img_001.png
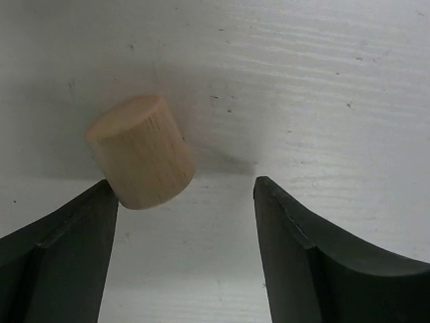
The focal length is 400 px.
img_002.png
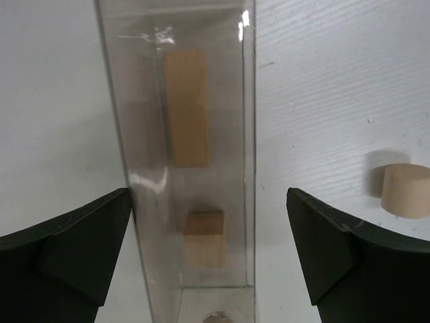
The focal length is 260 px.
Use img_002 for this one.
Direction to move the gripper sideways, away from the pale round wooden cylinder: left.
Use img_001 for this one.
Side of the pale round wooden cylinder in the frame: left.
